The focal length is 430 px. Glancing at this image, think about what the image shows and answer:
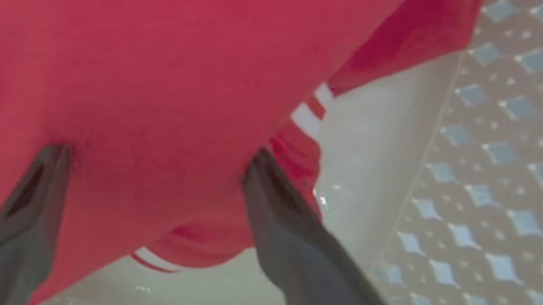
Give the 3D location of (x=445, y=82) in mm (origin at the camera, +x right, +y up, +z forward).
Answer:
(56, 23, 156)

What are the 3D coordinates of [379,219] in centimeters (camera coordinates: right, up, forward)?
(3.9, -2.5, 18.0)

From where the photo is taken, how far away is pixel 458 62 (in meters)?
0.15

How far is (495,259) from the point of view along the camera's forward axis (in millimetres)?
129

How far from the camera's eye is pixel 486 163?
13.7 centimetres

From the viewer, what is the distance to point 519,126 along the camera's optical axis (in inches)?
5.00

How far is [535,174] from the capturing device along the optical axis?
0.396 feet

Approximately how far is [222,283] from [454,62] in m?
0.12

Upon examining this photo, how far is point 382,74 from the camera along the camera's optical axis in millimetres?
155

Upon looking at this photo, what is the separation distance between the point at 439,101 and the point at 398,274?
61mm

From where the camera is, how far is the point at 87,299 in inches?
7.16

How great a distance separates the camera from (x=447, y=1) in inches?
5.44

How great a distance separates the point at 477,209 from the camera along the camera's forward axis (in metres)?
0.14

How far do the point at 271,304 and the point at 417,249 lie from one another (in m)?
0.07

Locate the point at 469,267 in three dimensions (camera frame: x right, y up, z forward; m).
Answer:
(0.052, -0.031, 0.136)

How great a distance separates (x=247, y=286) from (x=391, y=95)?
98 millimetres
